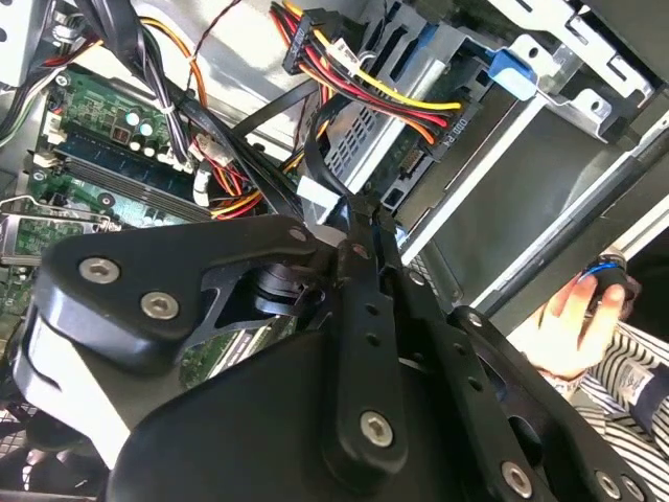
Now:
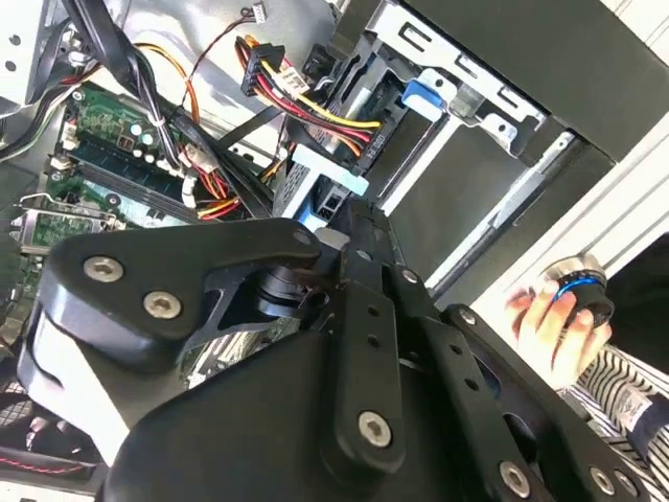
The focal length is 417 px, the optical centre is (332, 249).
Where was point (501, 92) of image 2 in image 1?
[611, 62]
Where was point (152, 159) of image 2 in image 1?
[151, 152]
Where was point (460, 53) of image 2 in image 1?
[573, 13]
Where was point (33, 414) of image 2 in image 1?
[28, 446]
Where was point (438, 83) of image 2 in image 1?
[532, 52]
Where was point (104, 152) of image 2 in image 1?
[95, 145]
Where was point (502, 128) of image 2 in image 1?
[595, 106]
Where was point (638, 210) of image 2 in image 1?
hidden
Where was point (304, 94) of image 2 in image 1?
[362, 71]
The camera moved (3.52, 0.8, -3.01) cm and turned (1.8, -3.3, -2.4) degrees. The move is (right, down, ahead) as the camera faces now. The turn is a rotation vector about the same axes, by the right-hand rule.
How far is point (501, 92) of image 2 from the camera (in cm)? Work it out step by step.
Same point in image 1: (611, 62)
Lens distortion: small
Without the rotation = (611, 62) rotated by (-1.8, 3.3, 2.4) degrees = (651, 83)
Disparity in x = 651 - 501 = 150 px
Pixels from centre = 651 - 332 = 319 px
Depth = (focal length * move right - pixels from centre * move ahead) / disparity = (417 * 3.52 - 319 * (-3.01)) / 150 = (1467.84 - (-960.19)) / 150 = 2428.03 / 150 = 16.2 cm
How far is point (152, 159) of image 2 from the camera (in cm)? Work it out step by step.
Same point in image 1: (151, 152)
Lens distortion: small
Without the rotation = (151, 152) rotated by (-1.8, 3.3, 2.4) degrees = (184, 161)
Disparity in x = 184 - 152 = 32 px
Pixels from centre = 184 - 332 = -148 px
Depth = (focal length * move right - pixels from centre * move ahead) / disparity = (417 * 3.52 - (-148) * (-3.01)) / 32 = (1467.84 - 445.48) / 32 = 1022.36 / 32 = 31.9 cm
